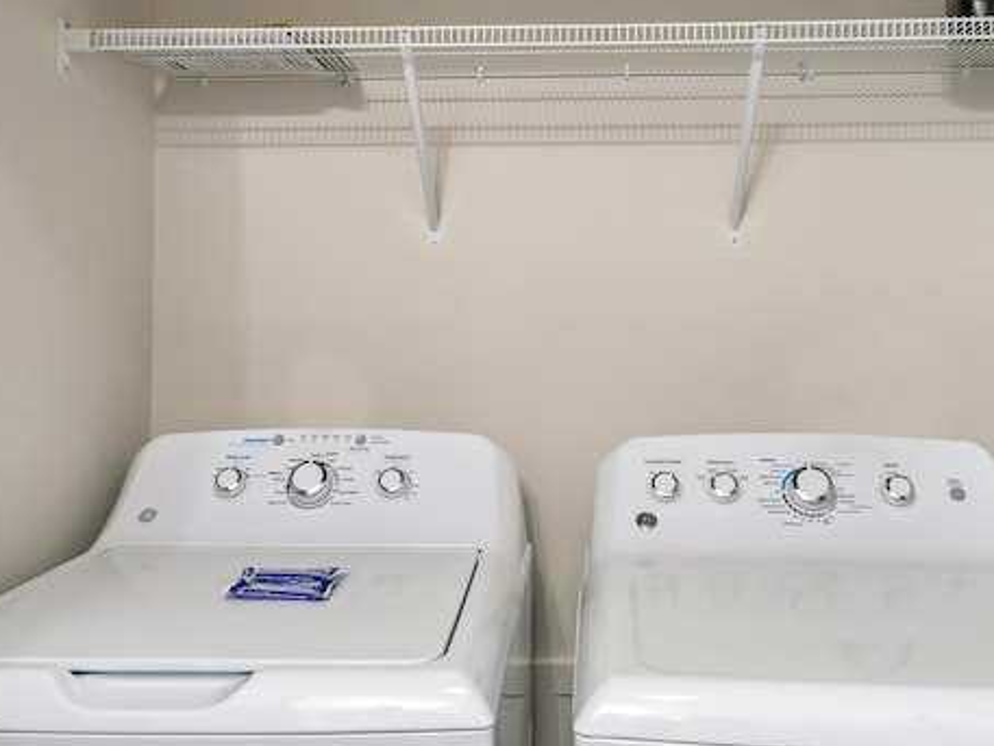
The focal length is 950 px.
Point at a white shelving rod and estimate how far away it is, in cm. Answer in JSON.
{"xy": [747, 135], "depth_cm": 147.0}
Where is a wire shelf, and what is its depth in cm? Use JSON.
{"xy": [614, 83], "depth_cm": 161.1}
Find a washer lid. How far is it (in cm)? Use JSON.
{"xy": [212, 623], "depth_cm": 102.6}
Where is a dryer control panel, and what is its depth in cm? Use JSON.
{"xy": [805, 499], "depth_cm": 132.5}
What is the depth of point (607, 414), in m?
1.604
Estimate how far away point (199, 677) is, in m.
0.930
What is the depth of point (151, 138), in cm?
161.0
